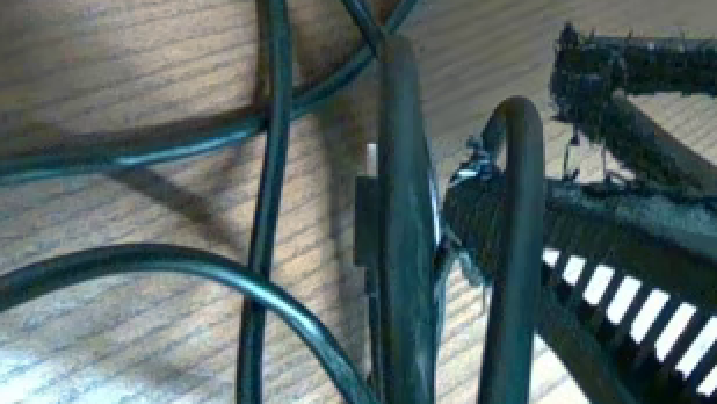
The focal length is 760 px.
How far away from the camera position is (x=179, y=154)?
149 millimetres

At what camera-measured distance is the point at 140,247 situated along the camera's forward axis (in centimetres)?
14.0

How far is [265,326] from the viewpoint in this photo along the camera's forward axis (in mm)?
163

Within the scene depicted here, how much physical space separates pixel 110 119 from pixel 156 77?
0.012m

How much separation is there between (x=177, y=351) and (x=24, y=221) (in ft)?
0.124

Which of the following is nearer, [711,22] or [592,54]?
[592,54]

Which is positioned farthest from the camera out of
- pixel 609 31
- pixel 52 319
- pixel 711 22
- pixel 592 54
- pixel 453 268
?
pixel 711 22

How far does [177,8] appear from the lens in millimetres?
148

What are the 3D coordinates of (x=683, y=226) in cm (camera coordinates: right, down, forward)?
(4.6, 0.3, 10.3)

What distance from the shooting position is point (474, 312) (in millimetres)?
202

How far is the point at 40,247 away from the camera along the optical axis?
0.440ft

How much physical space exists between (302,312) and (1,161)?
0.060 m

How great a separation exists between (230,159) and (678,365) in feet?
0.308

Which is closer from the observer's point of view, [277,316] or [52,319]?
[52,319]

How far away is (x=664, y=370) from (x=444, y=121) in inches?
3.75

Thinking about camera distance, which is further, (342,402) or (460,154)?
(460,154)

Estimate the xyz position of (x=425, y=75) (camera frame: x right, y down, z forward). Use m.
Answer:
(0.017, -0.031, 0.189)

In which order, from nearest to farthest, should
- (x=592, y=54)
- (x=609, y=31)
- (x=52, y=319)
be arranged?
1. (x=52, y=319)
2. (x=592, y=54)
3. (x=609, y=31)

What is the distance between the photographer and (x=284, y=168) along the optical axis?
0.524ft

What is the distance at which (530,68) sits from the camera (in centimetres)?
21.5

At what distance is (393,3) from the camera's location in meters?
0.182

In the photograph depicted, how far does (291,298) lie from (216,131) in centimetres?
3.6

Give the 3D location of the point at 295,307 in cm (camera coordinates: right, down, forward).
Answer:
(-1.2, 2.2, 15.4)
